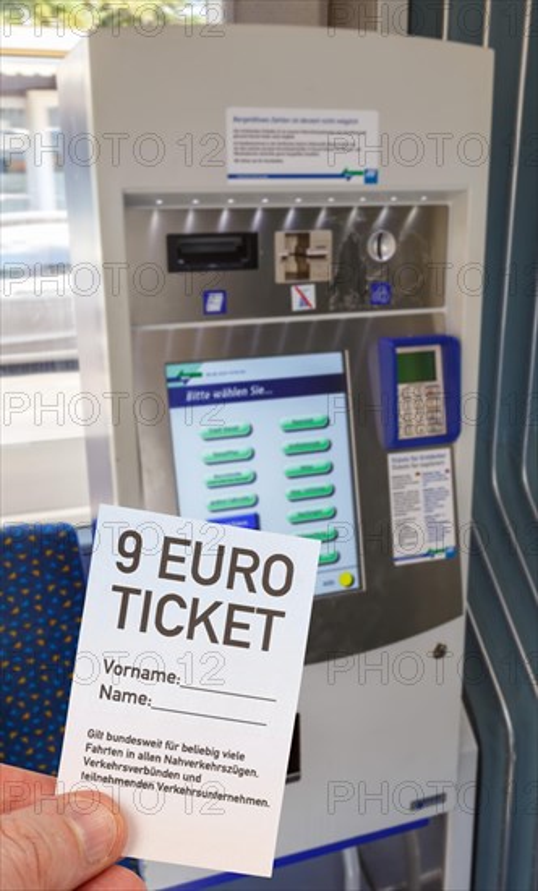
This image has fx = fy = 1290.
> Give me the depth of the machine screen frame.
Approx. 1.59 m
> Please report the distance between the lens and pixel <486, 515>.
Approx. 1.87 m
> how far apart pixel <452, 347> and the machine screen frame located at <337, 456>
Approx. 0.20 m
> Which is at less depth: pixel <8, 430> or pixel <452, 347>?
Pixel <452, 347>
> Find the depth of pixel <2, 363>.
Approx. 1.97 m
